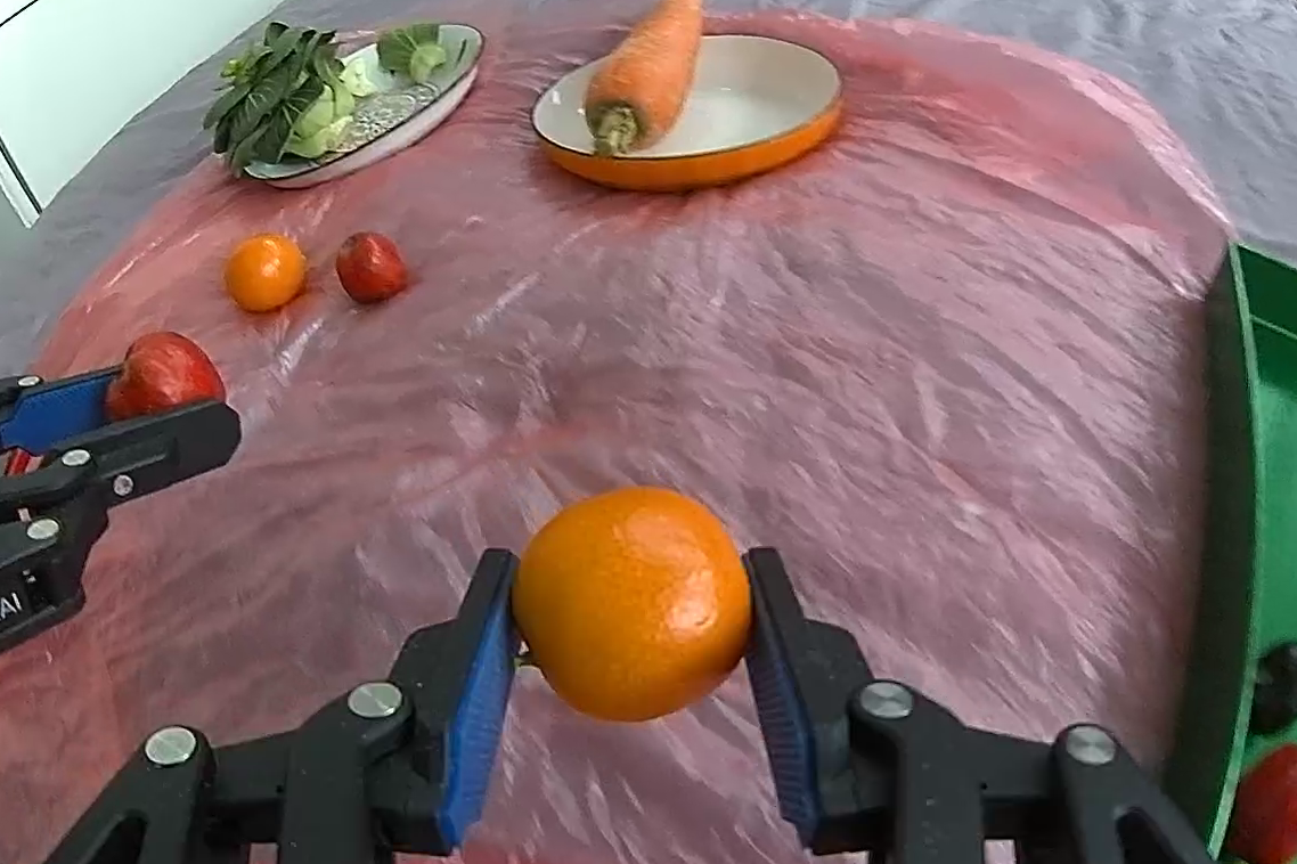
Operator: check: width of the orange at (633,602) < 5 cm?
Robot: Yes
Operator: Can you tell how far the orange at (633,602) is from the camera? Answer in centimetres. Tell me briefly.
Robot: Maybe 9.8 cm.
